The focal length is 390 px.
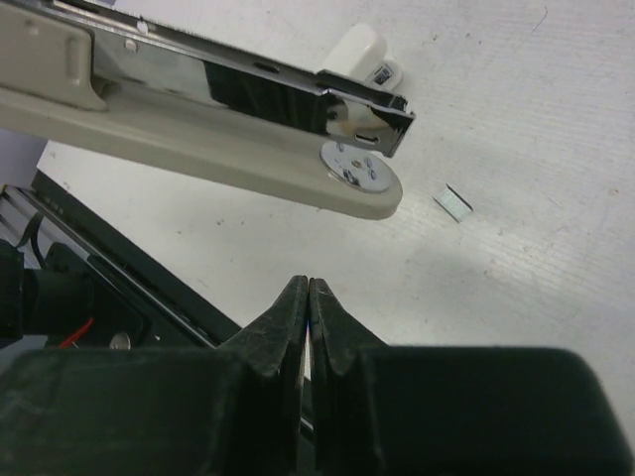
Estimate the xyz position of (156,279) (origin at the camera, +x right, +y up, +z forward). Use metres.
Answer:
(-0.155, -0.041, 0.379)

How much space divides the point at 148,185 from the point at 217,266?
14.1cm

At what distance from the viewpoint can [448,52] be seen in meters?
0.282

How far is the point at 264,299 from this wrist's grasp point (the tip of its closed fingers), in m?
0.170

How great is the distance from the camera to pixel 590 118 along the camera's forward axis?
22.9cm

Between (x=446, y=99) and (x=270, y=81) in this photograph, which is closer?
(x=270, y=81)

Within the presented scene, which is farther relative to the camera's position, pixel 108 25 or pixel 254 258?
pixel 254 258

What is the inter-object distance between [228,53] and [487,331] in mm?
207

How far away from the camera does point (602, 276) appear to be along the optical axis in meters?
0.209

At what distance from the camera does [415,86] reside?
28.9 centimetres

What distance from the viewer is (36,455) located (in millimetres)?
28

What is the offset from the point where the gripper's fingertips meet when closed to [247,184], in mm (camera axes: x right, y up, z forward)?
(-18, 35, -30)

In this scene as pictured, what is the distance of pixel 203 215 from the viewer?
0.364m

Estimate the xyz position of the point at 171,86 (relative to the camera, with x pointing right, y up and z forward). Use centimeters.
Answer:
(-4.0, 4.1, 10.6)

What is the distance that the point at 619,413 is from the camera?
19.4 cm

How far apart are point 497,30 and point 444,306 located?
194mm

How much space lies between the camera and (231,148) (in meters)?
0.117

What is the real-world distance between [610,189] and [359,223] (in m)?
0.151

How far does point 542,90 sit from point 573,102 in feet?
0.066

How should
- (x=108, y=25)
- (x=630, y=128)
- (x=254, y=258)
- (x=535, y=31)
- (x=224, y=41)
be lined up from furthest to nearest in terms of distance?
(x=224, y=41), (x=254, y=258), (x=535, y=31), (x=630, y=128), (x=108, y=25)

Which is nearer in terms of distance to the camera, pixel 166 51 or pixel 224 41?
pixel 166 51

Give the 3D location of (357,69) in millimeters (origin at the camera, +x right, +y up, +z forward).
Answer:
(28, 112, 262)

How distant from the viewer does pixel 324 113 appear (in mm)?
116

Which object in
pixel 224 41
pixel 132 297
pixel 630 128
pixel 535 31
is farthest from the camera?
pixel 224 41

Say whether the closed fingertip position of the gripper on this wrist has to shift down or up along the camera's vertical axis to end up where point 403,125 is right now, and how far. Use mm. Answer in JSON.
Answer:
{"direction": "up", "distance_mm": 53}

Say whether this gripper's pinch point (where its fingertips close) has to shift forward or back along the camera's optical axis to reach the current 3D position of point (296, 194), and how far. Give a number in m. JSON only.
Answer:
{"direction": "back", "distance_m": 0.025}

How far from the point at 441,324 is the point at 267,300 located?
0.440 feet
